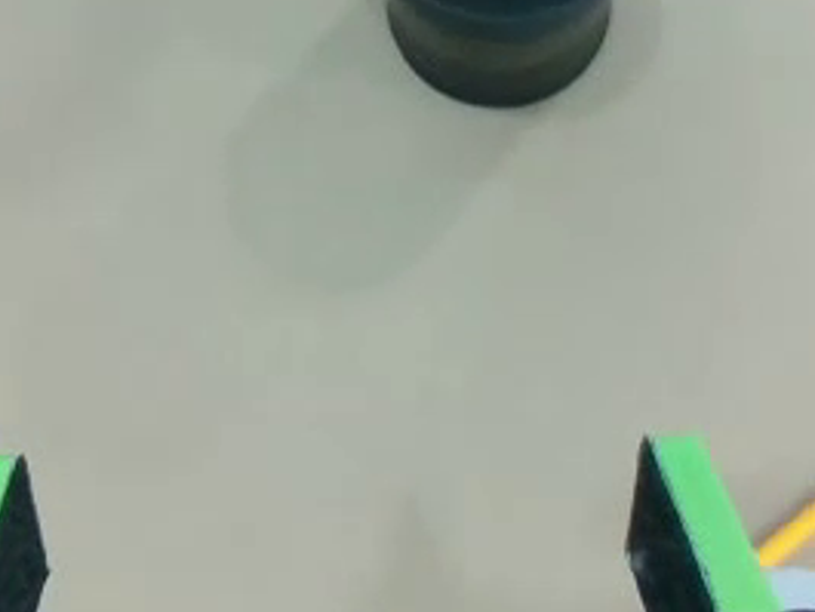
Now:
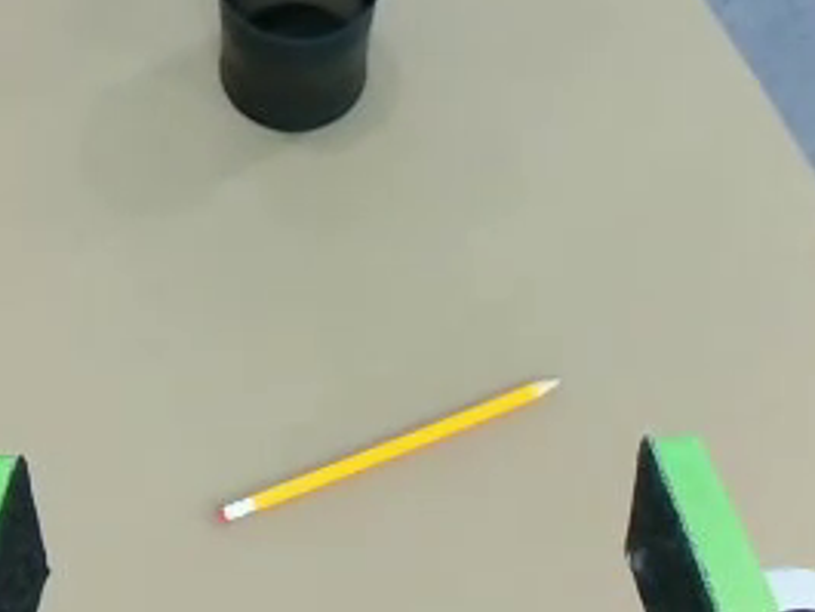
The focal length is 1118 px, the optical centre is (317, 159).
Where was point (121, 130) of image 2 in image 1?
[280, 166]
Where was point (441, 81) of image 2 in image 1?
out of view
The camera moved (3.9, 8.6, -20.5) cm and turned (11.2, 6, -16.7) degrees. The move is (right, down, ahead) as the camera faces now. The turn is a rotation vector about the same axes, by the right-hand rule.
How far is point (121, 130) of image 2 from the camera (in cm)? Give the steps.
In image 1: (280, 166)
Lens distortion: small
Without the rotation = (280, 166) rotated by (-11.2, -6, 16.7) degrees = (129, 357)
Shift in y = 357 - 130 = 227 px
Pixels from centre = 357 - 159 = 198 px
Depth = (focal length * move down - pixels from centre * move ahead) / shift = (1118 * 8.6 - 198 * (-20.5)) / 227 = (9614.8 - (-4059)) / 227 = 13673.8 / 227 = 60.2 cm
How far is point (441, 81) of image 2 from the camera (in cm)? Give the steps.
In image 1: out of view, so can't triangulate
Depth ≈ 62.4 cm
